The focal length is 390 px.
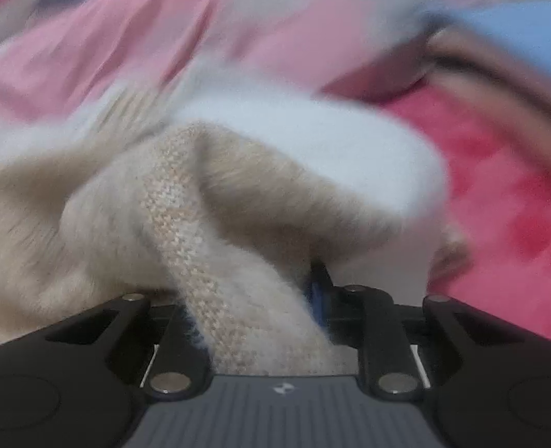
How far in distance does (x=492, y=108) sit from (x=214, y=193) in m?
0.334

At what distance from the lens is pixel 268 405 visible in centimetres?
5.6

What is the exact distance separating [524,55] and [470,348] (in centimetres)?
26.5

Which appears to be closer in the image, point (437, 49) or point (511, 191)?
point (511, 191)

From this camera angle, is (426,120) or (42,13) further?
(42,13)

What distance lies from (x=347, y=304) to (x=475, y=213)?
0.664ft

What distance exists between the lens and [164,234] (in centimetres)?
8.0

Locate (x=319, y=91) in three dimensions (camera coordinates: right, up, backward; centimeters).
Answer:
(4.3, 12.8, -35.8)

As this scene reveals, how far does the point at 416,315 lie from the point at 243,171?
0.053m

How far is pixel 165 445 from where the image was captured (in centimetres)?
4.6

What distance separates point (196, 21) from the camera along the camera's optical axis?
0.363 m

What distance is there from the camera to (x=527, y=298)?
0.187 metres

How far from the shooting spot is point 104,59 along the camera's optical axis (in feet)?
1.307

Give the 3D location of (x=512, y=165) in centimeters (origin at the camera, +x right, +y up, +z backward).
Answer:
(20.2, 4.6, -28.0)

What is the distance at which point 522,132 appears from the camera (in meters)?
0.284

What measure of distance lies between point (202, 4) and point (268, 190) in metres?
0.363

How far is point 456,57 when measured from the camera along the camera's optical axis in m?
0.350

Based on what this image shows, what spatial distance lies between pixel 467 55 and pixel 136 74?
0.350m

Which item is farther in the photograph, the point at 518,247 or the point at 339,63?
the point at 339,63

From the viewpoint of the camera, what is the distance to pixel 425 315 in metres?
0.085

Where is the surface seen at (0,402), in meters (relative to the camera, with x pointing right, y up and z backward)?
(-0.045, -0.030, -0.046)

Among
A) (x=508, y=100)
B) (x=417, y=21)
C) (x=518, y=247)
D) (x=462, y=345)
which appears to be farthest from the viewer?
(x=417, y=21)

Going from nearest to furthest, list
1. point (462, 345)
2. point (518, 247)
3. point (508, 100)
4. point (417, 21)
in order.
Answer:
1. point (462, 345)
2. point (518, 247)
3. point (508, 100)
4. point (417, 21)
